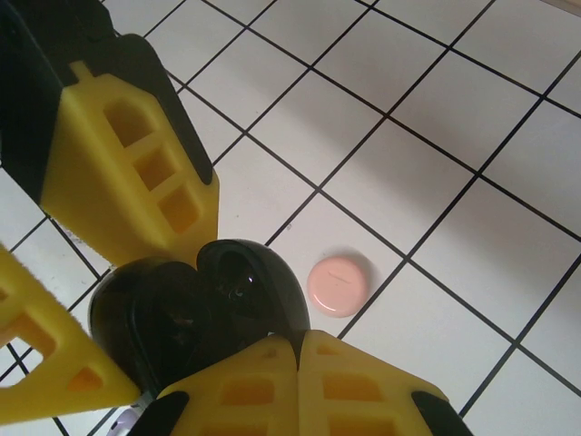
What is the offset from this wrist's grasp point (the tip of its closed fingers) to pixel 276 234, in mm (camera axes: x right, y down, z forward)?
(-15, -23, 232)

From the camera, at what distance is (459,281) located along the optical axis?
288mm

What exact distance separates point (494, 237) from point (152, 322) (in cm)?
29.5

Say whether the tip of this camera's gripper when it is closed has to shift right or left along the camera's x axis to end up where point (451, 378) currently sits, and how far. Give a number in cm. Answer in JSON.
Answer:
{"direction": "right", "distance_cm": 11.9}

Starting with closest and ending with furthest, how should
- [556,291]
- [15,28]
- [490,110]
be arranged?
[15,28] < [556,291] < [490,110]

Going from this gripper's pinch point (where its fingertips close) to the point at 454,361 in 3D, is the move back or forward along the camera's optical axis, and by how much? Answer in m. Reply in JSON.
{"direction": "forward", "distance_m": 0.177}

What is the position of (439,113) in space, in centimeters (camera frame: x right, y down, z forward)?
(14.2, -10.3, 33.9)

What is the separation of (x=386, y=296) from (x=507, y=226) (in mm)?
117

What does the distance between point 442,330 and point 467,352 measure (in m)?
0.02

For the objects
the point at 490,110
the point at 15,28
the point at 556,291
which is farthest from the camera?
the point at 490,110

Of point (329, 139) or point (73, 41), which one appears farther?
point (329, 139)

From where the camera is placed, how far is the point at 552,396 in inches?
9.97

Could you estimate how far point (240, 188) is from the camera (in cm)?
34.6

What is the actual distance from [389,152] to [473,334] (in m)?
0.17

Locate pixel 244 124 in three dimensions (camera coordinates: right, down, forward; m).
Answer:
(-0.047, -0.100, 0.369)

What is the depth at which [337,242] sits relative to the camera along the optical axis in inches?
12.37

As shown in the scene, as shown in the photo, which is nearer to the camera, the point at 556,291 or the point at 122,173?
the point at 122,173

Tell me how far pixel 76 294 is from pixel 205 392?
334 millimetres

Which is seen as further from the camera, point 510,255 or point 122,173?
point 510,255

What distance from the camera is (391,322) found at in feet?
0.94

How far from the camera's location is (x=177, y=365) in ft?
0.26

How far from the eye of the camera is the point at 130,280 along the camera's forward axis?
0.257 feet

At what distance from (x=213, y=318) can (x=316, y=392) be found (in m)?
0.03

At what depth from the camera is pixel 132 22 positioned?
0.45 m

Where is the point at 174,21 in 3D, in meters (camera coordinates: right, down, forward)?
(-0.141, -0.244, 0.434)

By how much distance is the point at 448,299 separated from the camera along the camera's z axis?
0.28 meters

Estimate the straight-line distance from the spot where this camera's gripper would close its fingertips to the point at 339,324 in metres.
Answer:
0.21
